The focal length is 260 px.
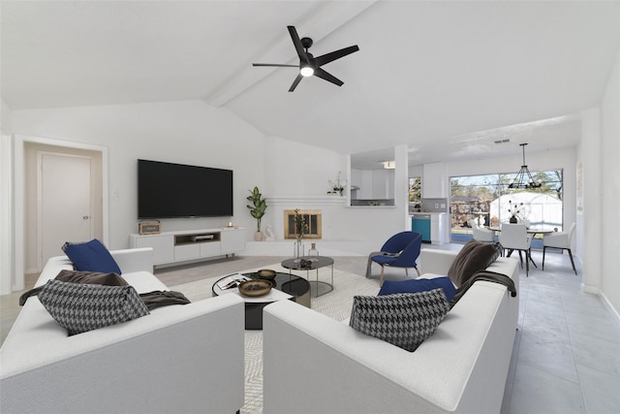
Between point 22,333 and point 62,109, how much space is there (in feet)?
12.9

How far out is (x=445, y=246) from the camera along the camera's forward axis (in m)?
6.96

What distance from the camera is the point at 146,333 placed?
1.01m

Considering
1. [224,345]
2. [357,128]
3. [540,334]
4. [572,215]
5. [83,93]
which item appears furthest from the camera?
[572,215]

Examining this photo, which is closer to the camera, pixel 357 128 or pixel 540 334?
pixel 540 334

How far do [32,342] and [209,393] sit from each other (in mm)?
703

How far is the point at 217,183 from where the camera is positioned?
505cm

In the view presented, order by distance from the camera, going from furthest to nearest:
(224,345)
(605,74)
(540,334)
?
(605,74), (540,334), (224,345)

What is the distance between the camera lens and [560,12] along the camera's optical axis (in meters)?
2.17

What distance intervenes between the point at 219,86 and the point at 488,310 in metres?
4.62

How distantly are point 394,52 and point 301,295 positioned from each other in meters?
2.91

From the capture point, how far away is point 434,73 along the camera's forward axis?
3.14m

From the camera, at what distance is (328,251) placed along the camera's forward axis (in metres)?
5.59

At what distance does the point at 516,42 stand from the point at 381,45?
1.30 m

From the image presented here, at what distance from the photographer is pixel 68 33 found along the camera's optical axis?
2182mm

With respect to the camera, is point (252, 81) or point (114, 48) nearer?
point (114, 48)

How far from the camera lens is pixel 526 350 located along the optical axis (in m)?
1.98

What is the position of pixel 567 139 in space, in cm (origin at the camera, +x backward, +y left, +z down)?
(-489, -491, -129)

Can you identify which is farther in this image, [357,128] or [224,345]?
[357,128]

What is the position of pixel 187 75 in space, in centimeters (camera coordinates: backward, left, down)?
(-359, 172, -185)

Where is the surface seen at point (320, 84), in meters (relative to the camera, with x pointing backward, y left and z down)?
(-3.87, -0.15, -1.84)

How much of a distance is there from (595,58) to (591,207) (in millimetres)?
1795

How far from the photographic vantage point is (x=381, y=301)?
930mm
